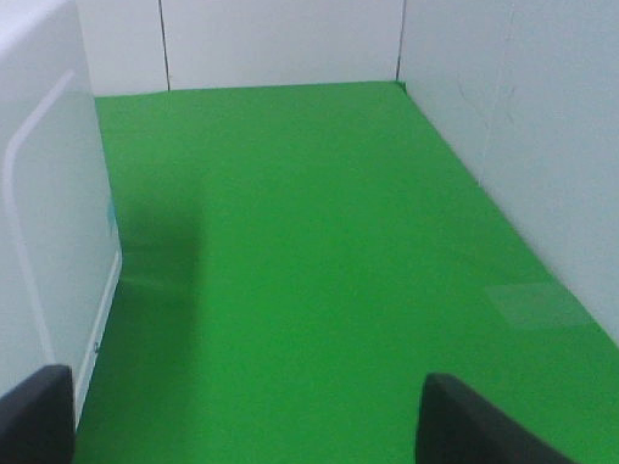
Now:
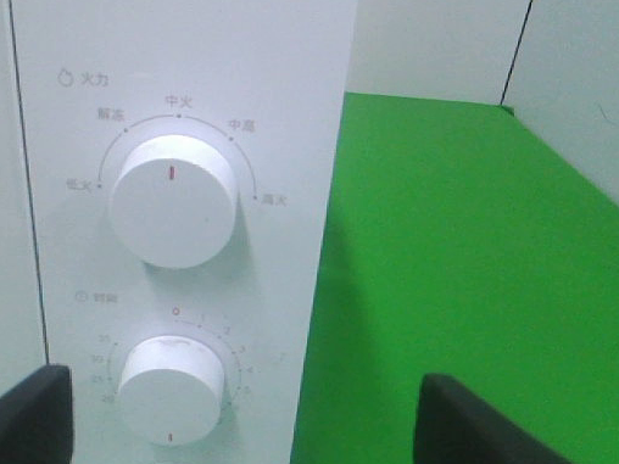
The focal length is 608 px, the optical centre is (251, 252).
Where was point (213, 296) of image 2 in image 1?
out of view
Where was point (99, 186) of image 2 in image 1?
out of view
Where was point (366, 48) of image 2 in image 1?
[250, 47]
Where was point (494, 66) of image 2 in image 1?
[377, 48]
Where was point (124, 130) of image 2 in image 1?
out of view
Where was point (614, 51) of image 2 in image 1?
[460, 31]
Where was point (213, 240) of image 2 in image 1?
out of view
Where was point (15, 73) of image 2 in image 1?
out of view
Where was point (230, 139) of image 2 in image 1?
out of view
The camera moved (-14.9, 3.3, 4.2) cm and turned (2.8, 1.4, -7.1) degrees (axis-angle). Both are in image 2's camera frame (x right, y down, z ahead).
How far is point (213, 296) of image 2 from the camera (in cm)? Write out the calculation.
Match in image 1: out of view, so can't triangulate
Depth: about 20.6 cm
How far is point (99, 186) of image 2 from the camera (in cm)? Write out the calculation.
Match in image 1: out of view, so can't triangulate
Depth: about 18.7 cm
